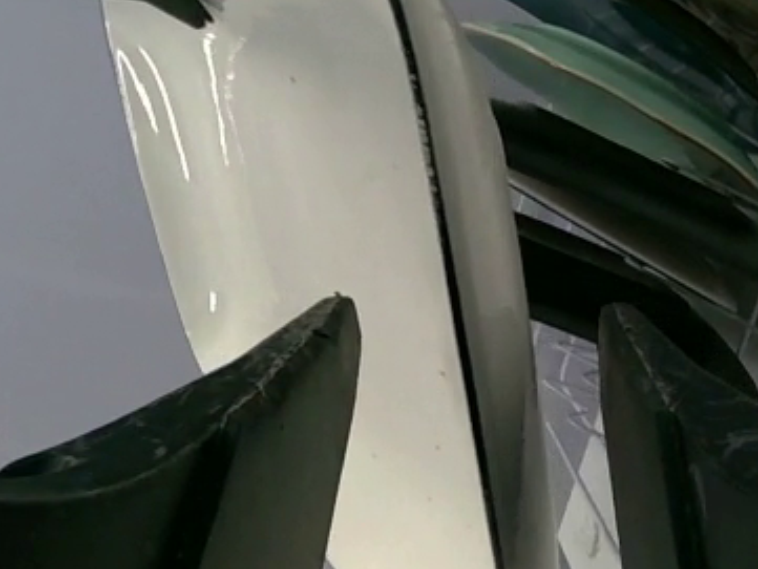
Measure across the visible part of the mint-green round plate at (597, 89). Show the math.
Actual size ≈ 15.8 cm
Opposite edges: (472, 26), (757, 168)
Size in pixels = √((757 - 472)² + (168 - 26)²) = 318 px
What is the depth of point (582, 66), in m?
0.38
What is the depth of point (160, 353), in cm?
55.6
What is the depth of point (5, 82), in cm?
50.5
